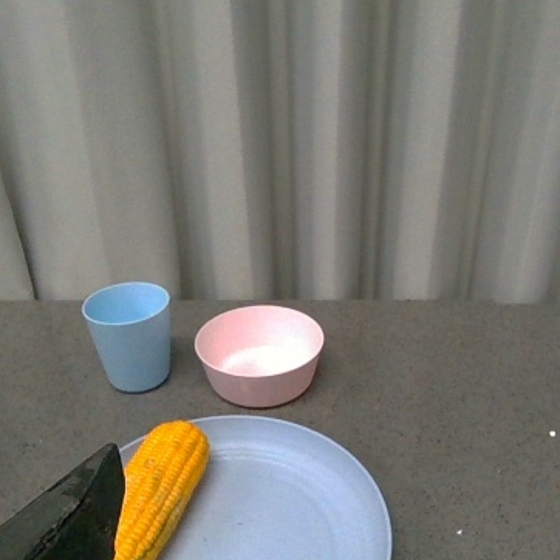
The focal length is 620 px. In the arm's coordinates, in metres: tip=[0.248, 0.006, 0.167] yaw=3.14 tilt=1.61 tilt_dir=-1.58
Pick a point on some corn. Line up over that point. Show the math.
Corn: at (163, 475)
Where the gripper would land: below the picture
Error right in the picture ≈ -0.113 m
Error up in the picture ≈ 0.241 m
Picture right, in the arm's axes = (cos(yaw), sin(yaw)) = (cos(3.14), sin(3.14)) = (-1.000, 0.002)
Picture up, in the arm's axes = (-sin(yaw), cos(yaw)) = (-0.002, -1.000)
Move = error right × picture right + error up × picture up = -0.113 × (-1.000, 0.002) + 0.241 × (-0.002, -1.000) = (0.113, -0.241) m
New position = tip + move = (0.248, 0.006) + (0.113, -0.241) = (0.361, -0.235) m
Length of the move = √(0.113² + (-0.241)²) = 0.266 m
Lined up before moving (within 0.02 m)? 0.266 ≥ 0.02, so no
